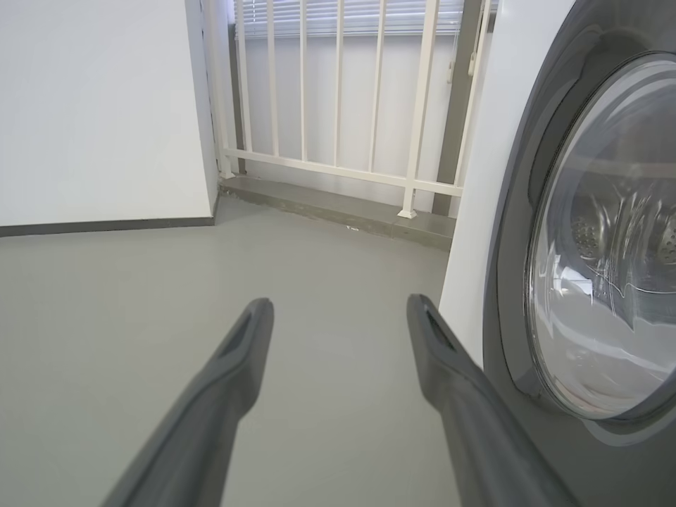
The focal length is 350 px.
**Quick one: depth of the spot at (x=350, y=170)?
Options: 0.65m | 3.15m | 1.44m | 0.30m**
1.44m

**Which one is closer up, the spot at (x=341, y=347) or the spot at (x=395, y=232)?
Options: the spot at (x=341, y=347) | the spot at (x=395, y=232)**
the spot at (x=341, y=347)

**Which is further off, the spot at (x=420, y=228) or the spot at (x=348, y=334)?
Options: the spot at (x=420, y=228) | the spot at (x=348, y=334)**
the spot at (x=420, y=228)

**What's the z-distance of the spot at (x=333, y=288) from the camera?
Options: 0.50m | 1.08m**
1.08m

**I want to know how far the spot at (x=420, y=228) is from the spot at (x=393, y=204).
Options: 0.52m | 0.26m**
0.26m

**How far does the spot at (x=393, y=204) lie from the point of view of this shot?
Options: 1.52m | 0.70m | 3.28m | 0.32m**
1.52m

